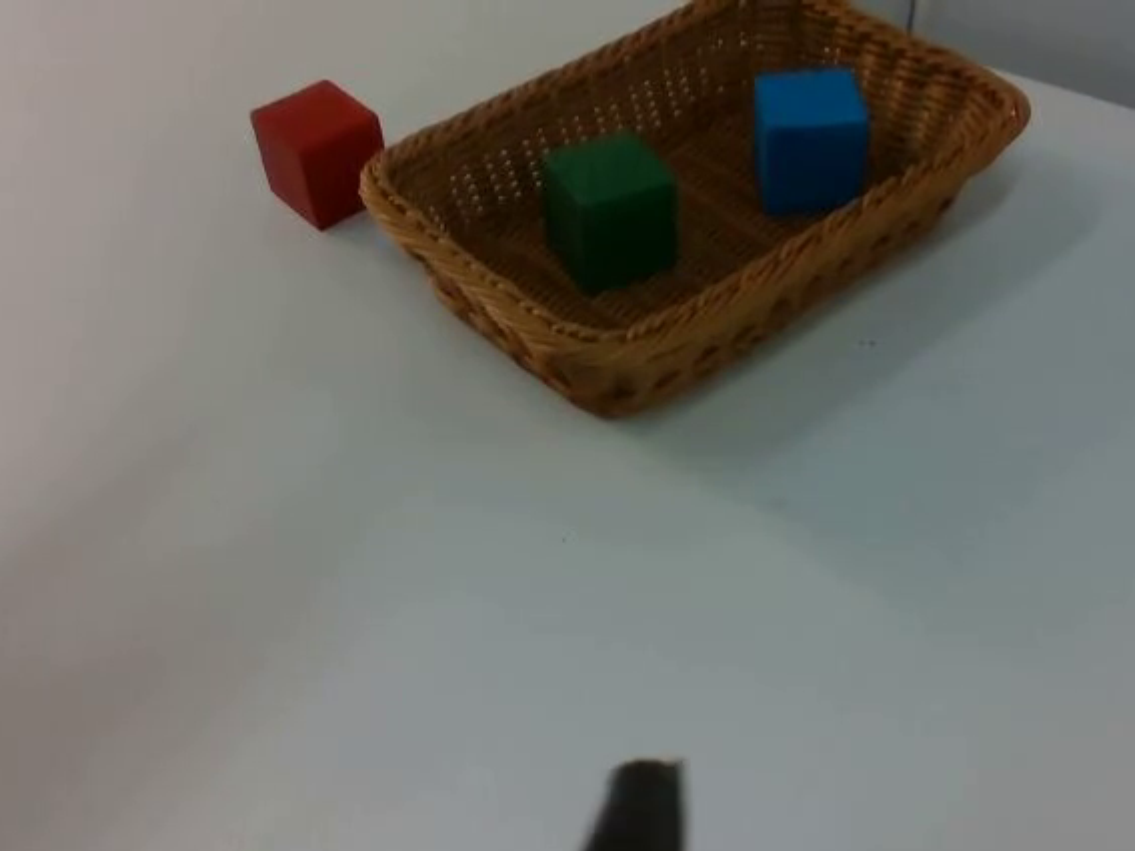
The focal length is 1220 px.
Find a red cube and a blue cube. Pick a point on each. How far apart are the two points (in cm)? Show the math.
Red cube: at (317, 135), depth: about 62.0 cm
Blue cube: at (811, 111), depth: about 59.6 cm
Difference across the image: about 24.6 cm
Depth difference = 62.0 - 59.6 = 2.4 cm
Total distance = sqrt(difference across the image^2 + depth difference^2) = sqrt(24.6^2 + 2.4^2) = 24.7 cm
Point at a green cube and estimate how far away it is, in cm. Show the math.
Pixel: (607, 189)
Opposite edges: (594, 141), (629, 283)
Apparent size = sqrt((629 - 594)^2 + (283 - 141)^2) = 146 px
True size: about 6.8 cm
Distance from the camera = focal length * true size / apparent size = 1220 * 6.8 / 146 = 56.8 cm
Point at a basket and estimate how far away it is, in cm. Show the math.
Pixel: (455, 191)
Opposite edges: (452, 311), (959, 57)
Apparent size = sqrt((959 - 452)^2 + (311 - 57)^2) = 567 px
True size: about 28.5 cm
Distance from the camera = focal length * true size / apparent size = 1220 * 28.5 / 567 = 61.3 cm
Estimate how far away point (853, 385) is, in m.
0.560
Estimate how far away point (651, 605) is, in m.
0.480
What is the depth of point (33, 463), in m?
0.542
